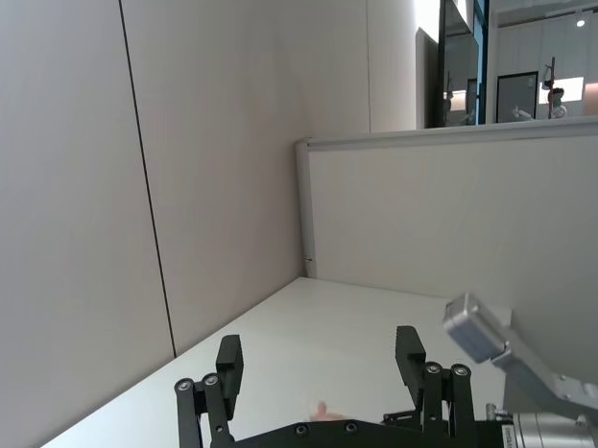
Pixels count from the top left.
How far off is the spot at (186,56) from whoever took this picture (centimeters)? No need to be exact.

That's 62 cm.

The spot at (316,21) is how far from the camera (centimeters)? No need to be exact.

Depth: 94 cm.

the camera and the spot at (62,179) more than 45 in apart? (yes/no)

No.

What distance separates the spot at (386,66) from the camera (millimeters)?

Maybe 1366 mm.

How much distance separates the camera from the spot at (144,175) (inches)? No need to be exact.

Estimated at 23 in.

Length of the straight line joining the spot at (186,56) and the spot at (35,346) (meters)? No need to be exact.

Roughly 0.48 m in a straight line.

